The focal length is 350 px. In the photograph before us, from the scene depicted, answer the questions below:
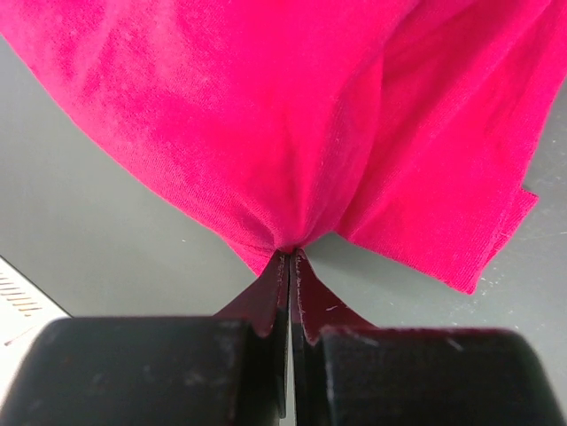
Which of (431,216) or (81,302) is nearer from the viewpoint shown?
(431,216)

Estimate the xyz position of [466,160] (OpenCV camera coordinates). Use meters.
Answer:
(0.058, -0.017, 0.111)

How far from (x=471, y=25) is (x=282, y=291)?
0.305 feet

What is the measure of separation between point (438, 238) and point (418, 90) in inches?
1.96

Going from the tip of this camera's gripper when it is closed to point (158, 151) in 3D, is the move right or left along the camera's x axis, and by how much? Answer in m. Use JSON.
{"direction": "left", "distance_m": 0.049}

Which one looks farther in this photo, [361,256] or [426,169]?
[361,256]

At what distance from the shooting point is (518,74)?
99 mm

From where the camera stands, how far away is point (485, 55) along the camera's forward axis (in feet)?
0.321

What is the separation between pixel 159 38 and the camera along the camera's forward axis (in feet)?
0.402

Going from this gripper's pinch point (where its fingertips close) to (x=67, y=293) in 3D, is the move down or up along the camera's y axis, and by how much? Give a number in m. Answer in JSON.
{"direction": "down", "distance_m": 0.040}

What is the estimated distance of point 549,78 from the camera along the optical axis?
96 millimetres

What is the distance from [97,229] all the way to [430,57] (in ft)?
0.656

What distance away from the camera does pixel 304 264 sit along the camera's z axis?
12.3cm

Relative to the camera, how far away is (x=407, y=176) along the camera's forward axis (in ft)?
0.384

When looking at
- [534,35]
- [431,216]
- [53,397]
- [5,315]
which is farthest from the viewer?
[5,315]

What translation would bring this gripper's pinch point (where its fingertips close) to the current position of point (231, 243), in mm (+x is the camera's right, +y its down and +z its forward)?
(-26, -6, 7)

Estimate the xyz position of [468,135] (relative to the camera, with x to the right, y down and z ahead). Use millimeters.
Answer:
(57, -25, 109)

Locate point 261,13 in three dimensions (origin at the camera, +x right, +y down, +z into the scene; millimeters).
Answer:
(-8, -64, 110)

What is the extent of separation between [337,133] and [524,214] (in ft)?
0.215

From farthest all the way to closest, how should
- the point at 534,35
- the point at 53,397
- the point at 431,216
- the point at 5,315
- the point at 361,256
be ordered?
the point at 5,315 → the point at 361,256 → the point at 431,216 → the point at 534,35 → the point at 53,397

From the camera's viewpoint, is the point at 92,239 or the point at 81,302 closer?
the point at 92,239

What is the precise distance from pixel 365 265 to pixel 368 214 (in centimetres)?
2.8

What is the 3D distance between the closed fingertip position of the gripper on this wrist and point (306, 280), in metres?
0.043

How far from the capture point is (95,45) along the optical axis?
128 mm

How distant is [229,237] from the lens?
0.446 ft

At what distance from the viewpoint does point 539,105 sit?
0.323 ft
